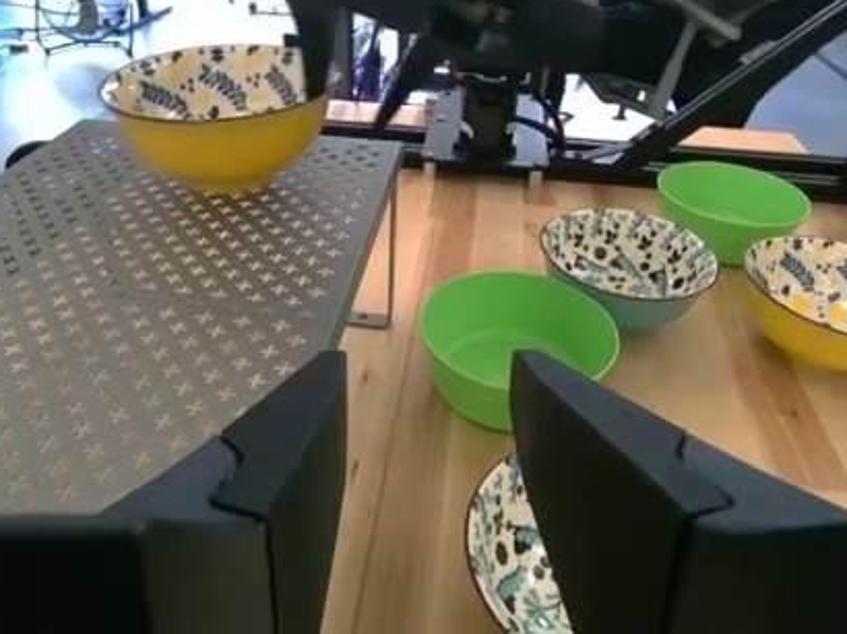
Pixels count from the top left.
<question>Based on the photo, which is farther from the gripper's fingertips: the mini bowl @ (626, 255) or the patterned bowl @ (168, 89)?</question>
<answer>The mini bowl</answer>
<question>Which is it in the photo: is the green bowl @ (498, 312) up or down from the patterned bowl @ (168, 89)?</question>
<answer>Down</answer>
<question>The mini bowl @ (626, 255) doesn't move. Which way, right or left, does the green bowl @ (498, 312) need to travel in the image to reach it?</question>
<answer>Right</answer>
